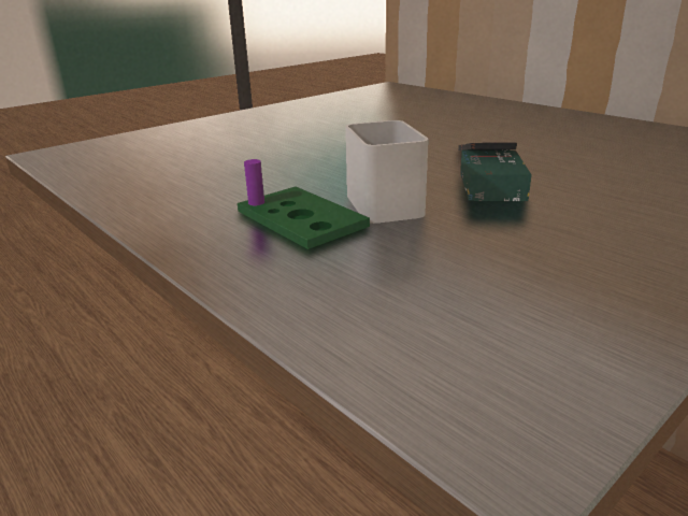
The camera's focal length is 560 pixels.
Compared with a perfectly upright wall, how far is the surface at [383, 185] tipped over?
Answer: 0 degrees
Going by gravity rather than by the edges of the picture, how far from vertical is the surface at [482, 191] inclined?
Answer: 0 degrees
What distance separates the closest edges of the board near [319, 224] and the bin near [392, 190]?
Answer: 0.5 centimetres
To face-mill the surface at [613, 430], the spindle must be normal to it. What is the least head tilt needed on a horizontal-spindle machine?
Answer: 90 degrees
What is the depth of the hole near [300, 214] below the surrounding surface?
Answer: 0.7 centimetres
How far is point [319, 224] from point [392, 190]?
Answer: 8.0 centimetres
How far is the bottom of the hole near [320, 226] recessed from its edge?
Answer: 0.8 centimetres
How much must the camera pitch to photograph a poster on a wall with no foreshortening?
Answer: 27 degrees
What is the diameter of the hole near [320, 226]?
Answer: 2.2 centimetres
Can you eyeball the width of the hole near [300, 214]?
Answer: 2.8 centimetres
